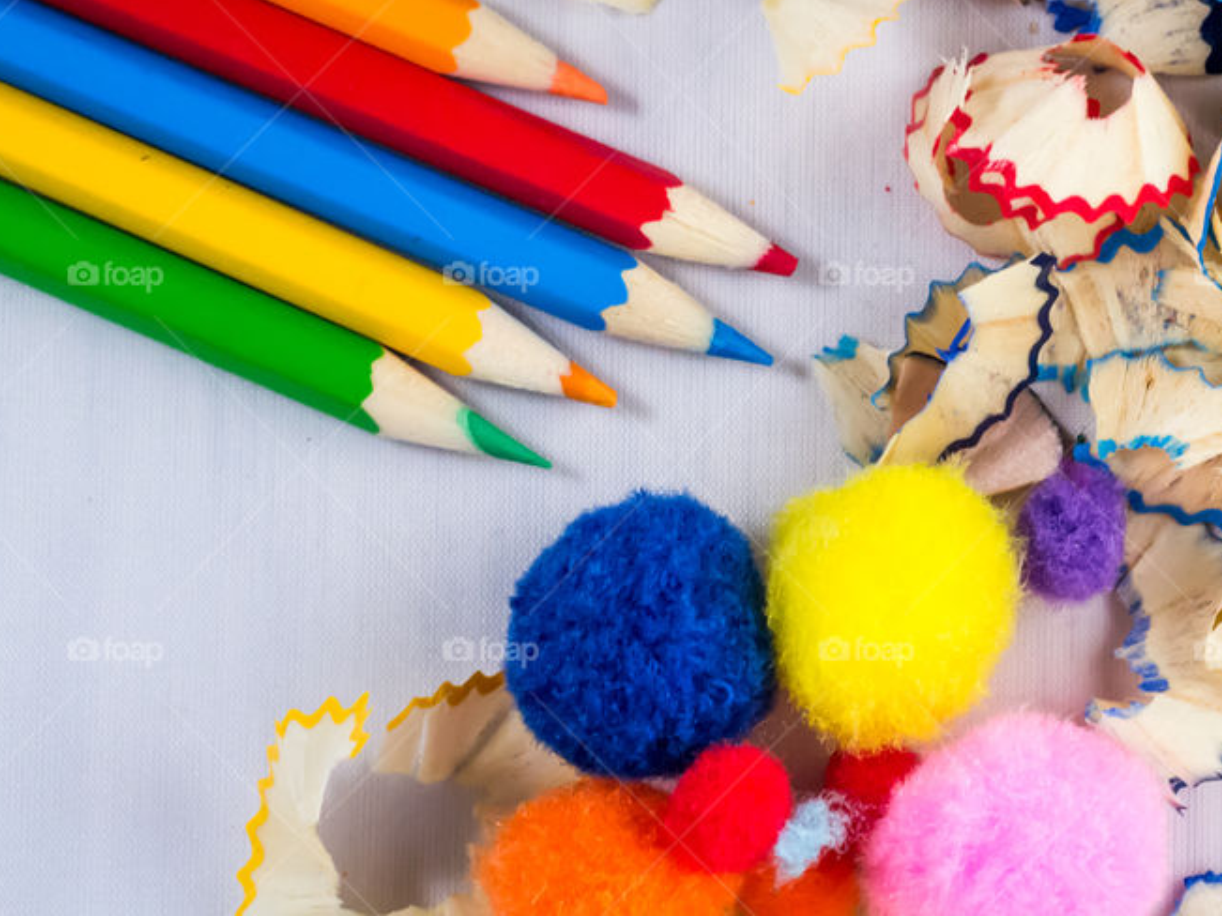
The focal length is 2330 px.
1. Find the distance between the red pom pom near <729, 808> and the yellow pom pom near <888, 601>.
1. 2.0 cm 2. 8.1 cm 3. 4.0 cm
1. 2.0 cm
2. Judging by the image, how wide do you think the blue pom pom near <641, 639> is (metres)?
0.022 m.
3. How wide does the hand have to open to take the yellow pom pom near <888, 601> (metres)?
0.019 m.
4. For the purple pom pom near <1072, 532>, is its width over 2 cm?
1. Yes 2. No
2. No
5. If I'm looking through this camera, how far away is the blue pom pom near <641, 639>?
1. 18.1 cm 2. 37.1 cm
1. 18.1 cm
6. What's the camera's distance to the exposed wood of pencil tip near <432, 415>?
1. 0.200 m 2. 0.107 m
1. 0.200 m
